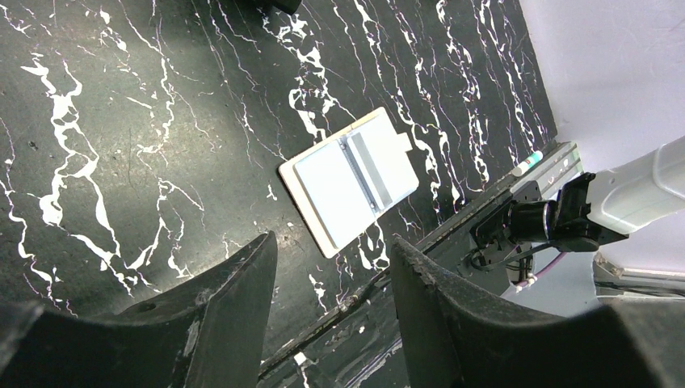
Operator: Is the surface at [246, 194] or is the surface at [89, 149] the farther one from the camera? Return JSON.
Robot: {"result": "surface at [246, 194]"}
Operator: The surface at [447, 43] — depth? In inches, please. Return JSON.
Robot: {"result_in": 19.5}
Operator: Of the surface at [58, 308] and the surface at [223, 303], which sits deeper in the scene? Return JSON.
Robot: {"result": "surface at [58, 308]"}
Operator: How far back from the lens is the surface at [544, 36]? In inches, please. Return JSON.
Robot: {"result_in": 25.5}
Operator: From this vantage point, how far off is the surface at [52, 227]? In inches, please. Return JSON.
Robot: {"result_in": 9.1}
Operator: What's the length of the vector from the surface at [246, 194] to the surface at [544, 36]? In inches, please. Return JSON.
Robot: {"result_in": 25.7}
